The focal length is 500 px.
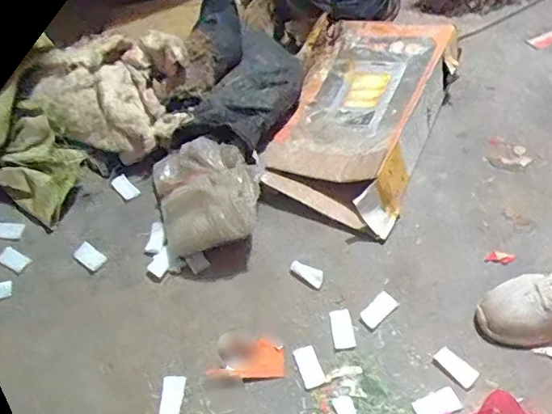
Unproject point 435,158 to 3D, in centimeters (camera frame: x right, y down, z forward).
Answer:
(35.5, -10.9, 112.7)

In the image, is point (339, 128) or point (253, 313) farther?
point (339, 128)

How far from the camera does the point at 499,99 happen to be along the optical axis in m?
1.235

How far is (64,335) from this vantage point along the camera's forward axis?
89.6 centimetres

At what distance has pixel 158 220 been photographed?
3.419 ft

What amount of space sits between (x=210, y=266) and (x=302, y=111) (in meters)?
0.438

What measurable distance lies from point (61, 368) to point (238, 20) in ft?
2.895

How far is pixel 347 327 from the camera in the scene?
2.949ft

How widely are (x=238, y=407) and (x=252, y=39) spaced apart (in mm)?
856

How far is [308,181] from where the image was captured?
42.25 inches

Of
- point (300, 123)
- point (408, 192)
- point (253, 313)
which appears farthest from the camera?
point (300, 123)

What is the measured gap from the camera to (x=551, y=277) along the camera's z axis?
0.855m

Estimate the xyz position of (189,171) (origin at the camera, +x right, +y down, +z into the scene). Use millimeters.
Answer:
(-174, -71, 1013)

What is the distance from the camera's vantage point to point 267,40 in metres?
1.291

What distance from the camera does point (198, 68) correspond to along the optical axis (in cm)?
114.1

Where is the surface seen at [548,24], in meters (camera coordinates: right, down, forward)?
(0.739, -0.495, 1.371)

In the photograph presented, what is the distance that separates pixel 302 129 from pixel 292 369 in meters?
0.548

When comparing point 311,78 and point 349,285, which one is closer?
point 349,285

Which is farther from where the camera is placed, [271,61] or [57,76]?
[271,61]

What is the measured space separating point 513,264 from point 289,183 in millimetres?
460

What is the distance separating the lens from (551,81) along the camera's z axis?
4.101 feet

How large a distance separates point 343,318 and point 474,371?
0.232 m

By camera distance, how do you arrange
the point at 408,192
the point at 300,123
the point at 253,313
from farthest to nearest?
the point at 300,123
the point at 408,192
the point at 253,313
